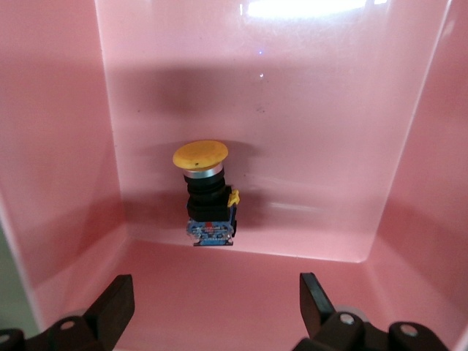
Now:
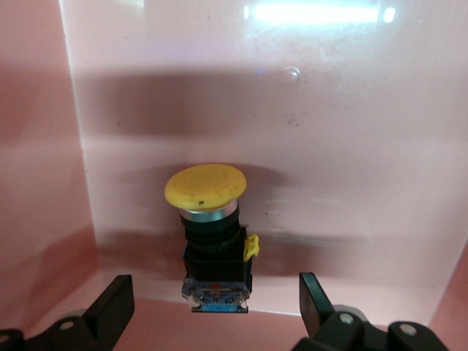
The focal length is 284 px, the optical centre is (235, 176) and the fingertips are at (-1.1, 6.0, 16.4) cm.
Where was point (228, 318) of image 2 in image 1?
[219, 251]
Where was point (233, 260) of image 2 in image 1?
[220, 206]
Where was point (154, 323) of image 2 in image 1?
[166, 258]
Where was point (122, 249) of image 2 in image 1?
[142, 205]
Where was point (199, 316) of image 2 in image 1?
[199, 251]
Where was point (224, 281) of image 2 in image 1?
[214, 221]
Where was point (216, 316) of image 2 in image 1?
[210, 250]
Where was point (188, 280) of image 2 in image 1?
[190, 221]
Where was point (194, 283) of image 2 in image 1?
[195, 223]
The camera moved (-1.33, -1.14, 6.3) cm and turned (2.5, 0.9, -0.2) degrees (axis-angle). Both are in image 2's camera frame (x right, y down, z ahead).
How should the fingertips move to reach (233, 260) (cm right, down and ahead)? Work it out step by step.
Match in image 1: (220, 206)
Lens distortion: small
Without the rotation = (220, 206) rotated by (-2.5, -0.9, 0.2) degrees = (215, 219)
Disparity in y = 219 - 260 = -41 px
Pixels from centre = 219 - 176 = 43 px
Depth = (focal length * move down - pixels from centre * move ahead) / disparity = (284 * (-1.14) - 43 * 6.3) / (-41) = (-323.76 - 270.9) / (-41) = -594.66 / (-41) = 14.5 cm
Right of the camera = (x - centre x) * depth / focal length = (233 - 235) * 14.5 / 284 = -0.1 cm
Down from the camera = (y - centre y) * depth / focal length = (260 - 176) * 14.5 / 284 = 4.3 cm
From the fingertips = (right, down, depth) - fingertips = (-0.1, 4.3, 14.5) - (-1.1, 6.0, 16.4) = (1.0, -1.7, -1.9) cm
If I closed now, would that point be between the fingertips? no
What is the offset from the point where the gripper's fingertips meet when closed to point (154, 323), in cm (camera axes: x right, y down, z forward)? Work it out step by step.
Match in image 1: (166, 258)
Lens distortion: small
Without the rotation = (166, 258) rotated by (-2.5, -0.9, 0.2) degrees = (160, 272)
Disparity in y = 272 - 323 = -51 px
Pixels from centre = 272 - 176 = 96 px
Depth = (focal length * move down - pixels from centre * move ahead) / disparity = (284 * (-1.14) - 96 * 6.3) / (-51) = (-323.76 - 604.8) / (-51) = -928.56 / (-51) = 18.2 cm
Right of the camera = (x - centre x) * depth / focal length = (154 - 235) * 18.2 / 284 = -5.2 cm
Down from the camera = (y - centre y) * depth / focal length = (323 - 176) * 18.2 / 284 = 9.4 cm
From the fingertips = (right, down, depth) - fingertips = (-5.2, 9.4, 18.2) - (-1.1, 6.0, 16.4) = (-4.1, 3.4, 1.8) cm
If I closed now, would that point be between the fingertips? no
